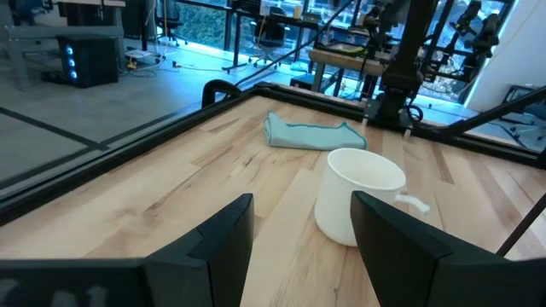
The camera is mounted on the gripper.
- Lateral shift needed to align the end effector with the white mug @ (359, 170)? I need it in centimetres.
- 8.9 centimetres right
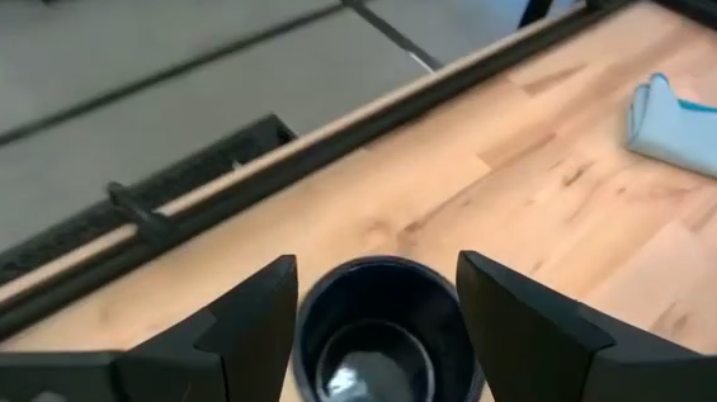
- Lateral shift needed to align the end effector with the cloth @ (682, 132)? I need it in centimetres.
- 32.9 centimetres right
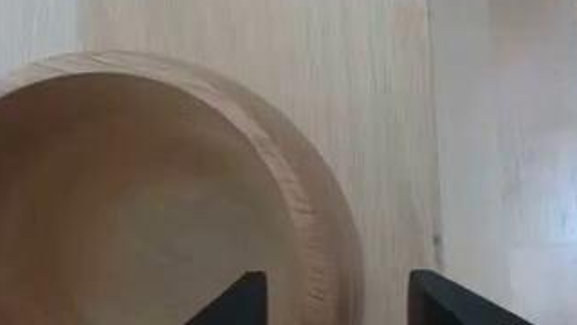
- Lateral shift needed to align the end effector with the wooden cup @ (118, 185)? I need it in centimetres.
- 5.1 centimetres left
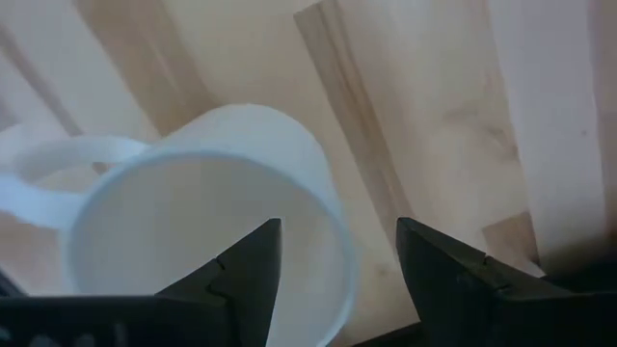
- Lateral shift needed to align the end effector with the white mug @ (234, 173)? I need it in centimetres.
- 5.2 centimetres left
